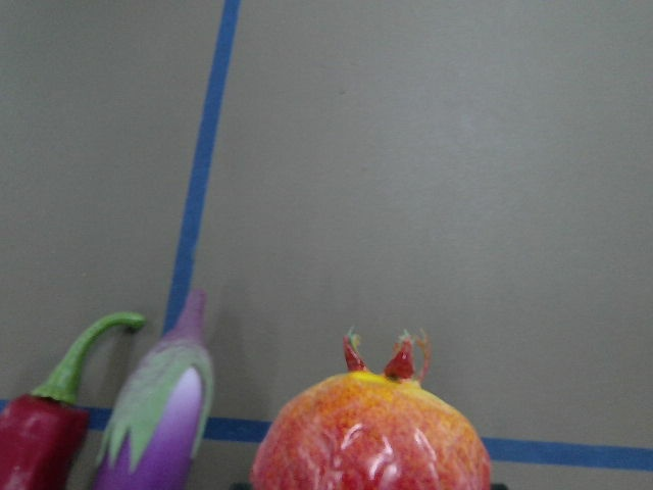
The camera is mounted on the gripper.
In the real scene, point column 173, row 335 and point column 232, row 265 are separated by 49 millimetres, point to point.
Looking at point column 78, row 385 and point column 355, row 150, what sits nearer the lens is point column 78, row 385.
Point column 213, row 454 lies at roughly 213 millimetres from the camera.
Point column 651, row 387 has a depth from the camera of 226 millimetres.
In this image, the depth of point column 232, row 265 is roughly 241 millimetres.
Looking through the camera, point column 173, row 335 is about 206 millimetres away.
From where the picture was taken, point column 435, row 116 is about 268 millimetres away.
